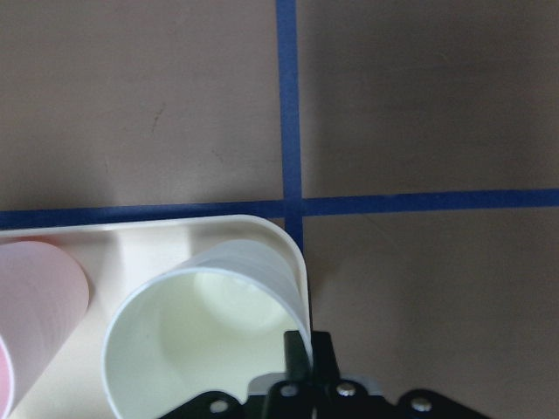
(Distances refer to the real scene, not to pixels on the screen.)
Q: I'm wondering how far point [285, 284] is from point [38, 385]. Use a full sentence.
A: Going straight from point [38, 385] to point [285, 284] covers 17.5 cm.
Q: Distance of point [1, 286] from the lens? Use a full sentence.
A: From the lens, point [1, 286] is about 16.1 cm away.
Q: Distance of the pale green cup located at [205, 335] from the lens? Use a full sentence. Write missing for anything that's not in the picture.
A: The distance between the camera and the pale green cup located at [205, 335] comes out to 21.4 cm.
